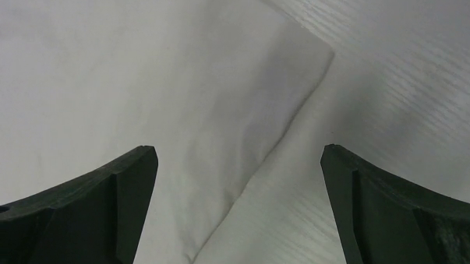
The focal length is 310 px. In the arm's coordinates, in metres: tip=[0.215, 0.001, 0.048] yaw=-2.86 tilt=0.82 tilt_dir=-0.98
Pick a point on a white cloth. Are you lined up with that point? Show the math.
White cloth: at (130, 49)
Spot straight below the gripper: (258, 141)
Gap right in the picture: about -0.085 m
Gap up in the picture: about 0.058 m
Picture right, in the arm's axes = (cos(yaw), sin(yaw)) = (cos(-2.86), sin(-2.86)) = (-0.961, -0.278)
Picture up, in the arm's axes = (-sin(yaw), cos(yaw)) = (0.278, -0.961)
Move = gap right * picture right + gap up * picture up = -0.085 * (-0.961, -0.278) + 0.058 * (0.278, -0.961) = (0.098, -0.032) m
Target = tip + move = (0.215, 0.001) + (0.098, -0.032) = (0.313, -0.031) m
Distance to move = sqrt(0.098^2 + (-0.032)^2) = 0.103 m
Lined up (within 0.02 m)? 0.103 >= 0.02, so no
